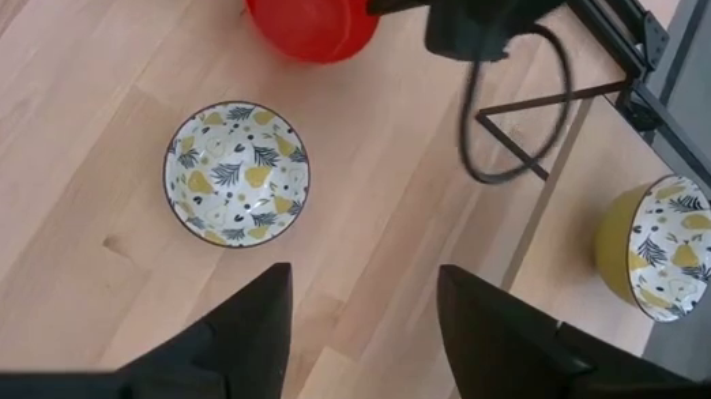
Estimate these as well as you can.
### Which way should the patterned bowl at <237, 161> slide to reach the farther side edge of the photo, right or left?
right

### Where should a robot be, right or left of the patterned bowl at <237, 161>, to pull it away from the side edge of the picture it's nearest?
right

